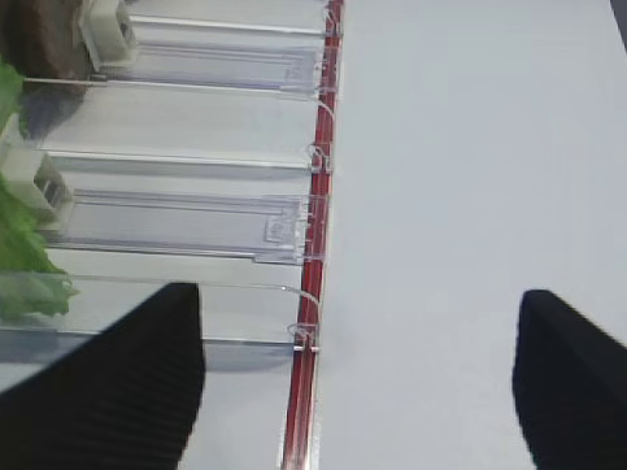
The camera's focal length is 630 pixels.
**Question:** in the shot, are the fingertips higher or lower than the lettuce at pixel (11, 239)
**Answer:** The fingertips are lower in the shot.

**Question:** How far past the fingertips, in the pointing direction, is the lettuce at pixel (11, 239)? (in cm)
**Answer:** That'd be 14.7 centimetres.

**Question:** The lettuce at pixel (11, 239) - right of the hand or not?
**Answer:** No

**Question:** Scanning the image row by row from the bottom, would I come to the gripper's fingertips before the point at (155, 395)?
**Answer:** No.

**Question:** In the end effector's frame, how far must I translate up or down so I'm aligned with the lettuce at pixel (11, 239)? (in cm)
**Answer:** Go 5.5 centimetres down.

